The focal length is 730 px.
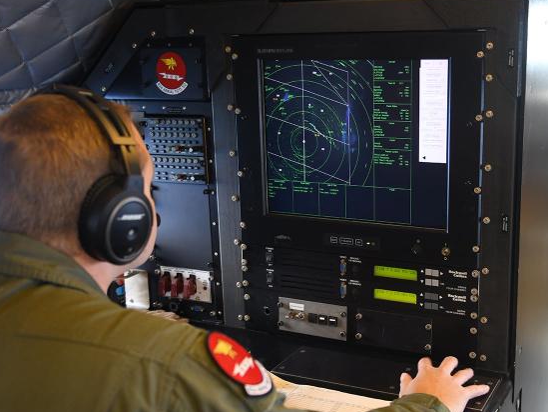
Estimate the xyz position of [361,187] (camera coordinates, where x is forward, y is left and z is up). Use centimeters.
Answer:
(187, -23, 5)

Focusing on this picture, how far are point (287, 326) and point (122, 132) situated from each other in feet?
3.44

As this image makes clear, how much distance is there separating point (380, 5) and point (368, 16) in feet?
0.13

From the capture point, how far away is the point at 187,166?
2161 mm

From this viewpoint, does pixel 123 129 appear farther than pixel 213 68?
No

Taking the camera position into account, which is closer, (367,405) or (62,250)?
(62,250)

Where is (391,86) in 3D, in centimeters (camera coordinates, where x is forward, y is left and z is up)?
(176, -28, 29)

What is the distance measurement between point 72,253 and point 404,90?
36.7 inches

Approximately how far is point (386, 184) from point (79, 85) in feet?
3.48

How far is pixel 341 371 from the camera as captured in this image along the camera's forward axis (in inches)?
72.9

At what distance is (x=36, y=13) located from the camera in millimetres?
1972

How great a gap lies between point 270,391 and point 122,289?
138 centimetres

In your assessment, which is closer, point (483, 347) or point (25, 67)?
point (483, 347)

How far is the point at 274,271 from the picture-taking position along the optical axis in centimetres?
207

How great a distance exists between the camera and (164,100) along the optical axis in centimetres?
218

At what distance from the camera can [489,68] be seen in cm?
165

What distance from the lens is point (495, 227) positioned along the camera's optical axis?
1711 mm

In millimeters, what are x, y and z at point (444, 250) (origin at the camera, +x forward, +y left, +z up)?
(1776, -421, -109)

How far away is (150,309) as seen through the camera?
2362 millimetres

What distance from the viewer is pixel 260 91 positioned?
198 centimetres

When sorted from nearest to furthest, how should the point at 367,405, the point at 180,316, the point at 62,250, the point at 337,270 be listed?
1. the point at 62,250
2. the point at 367,405
3. the point at 337,270
4. the point at 180,316

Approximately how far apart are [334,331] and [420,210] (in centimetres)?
43

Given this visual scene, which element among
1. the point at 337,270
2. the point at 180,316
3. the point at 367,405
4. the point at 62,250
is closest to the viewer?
the point at 62,250
